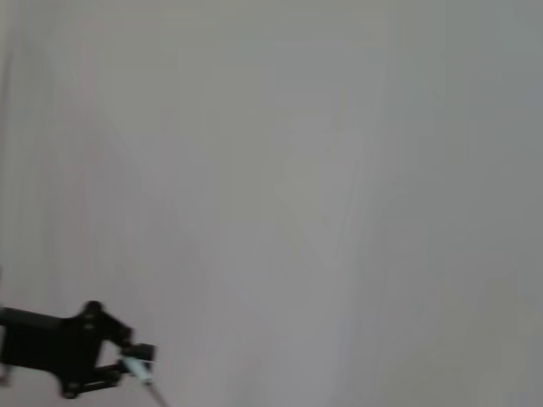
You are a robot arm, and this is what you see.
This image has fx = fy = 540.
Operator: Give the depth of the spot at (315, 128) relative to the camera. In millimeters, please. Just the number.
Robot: 684
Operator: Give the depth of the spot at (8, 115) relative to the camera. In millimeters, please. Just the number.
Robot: 1418
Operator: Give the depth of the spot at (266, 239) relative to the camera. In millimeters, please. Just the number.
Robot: 704
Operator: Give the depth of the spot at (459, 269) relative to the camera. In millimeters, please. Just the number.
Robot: 520
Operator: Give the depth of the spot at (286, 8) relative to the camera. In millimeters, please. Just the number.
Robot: 765
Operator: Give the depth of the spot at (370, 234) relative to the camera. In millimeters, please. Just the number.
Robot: 597
